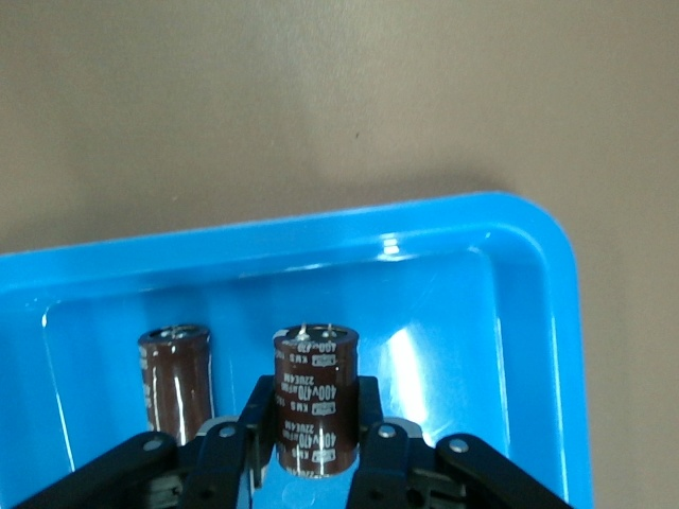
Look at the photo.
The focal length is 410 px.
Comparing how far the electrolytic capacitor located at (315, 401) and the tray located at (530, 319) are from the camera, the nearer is the electrolytic capacitor.
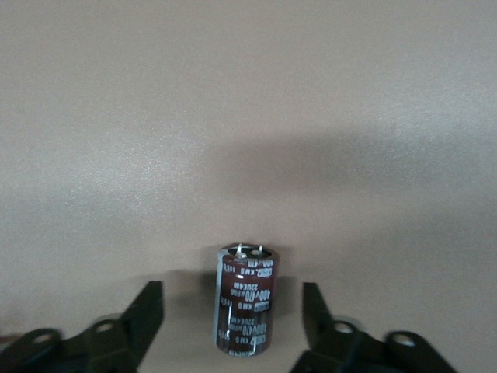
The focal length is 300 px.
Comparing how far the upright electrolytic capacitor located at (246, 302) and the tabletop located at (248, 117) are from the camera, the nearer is the upright electrolytic capacitor.
